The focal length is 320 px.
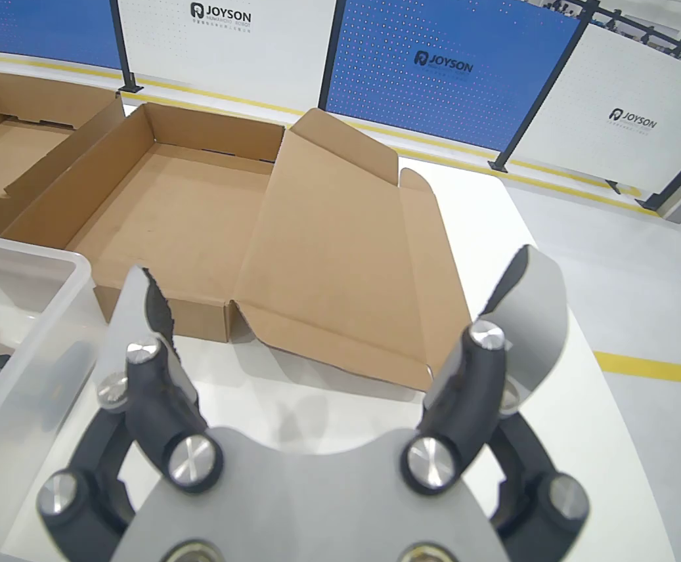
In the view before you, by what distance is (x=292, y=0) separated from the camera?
1745 millimetres

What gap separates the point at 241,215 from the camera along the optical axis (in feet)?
1.320

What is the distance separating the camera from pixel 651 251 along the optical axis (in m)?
2.088

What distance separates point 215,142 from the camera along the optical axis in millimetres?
462

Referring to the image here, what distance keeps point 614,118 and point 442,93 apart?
1241 mm

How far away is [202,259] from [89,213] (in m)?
0.155

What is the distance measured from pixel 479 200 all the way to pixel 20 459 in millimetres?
640

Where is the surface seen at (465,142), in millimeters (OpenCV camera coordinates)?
(990, -1080, 2423)

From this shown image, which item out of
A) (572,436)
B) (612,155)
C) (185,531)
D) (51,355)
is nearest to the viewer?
(185,531)

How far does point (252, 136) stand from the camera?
1.499 feet

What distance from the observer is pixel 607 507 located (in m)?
0.288

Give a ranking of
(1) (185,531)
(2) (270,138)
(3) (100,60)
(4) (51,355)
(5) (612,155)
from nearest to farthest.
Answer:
(1) (185,531) < (4) (51,355) < (2) (270,138) < (3) (100,60) < (5) (612,155)

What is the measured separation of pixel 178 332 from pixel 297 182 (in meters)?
0.217

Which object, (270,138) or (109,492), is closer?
(109,492)

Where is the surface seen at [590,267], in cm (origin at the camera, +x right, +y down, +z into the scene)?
(141.3, -7.5, 182.2)

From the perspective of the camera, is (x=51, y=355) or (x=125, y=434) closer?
(x=125, y=434)

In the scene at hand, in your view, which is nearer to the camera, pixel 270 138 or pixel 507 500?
pixel 507 500

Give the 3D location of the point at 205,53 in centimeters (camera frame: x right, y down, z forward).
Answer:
(-95.8, -161.9, 199.1)

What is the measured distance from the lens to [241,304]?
24.9 centimetres

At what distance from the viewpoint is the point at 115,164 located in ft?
1.225

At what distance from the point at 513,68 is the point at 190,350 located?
258.7 cm

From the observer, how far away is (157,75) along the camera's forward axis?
2.115 meters

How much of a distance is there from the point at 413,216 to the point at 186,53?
8.114 ft
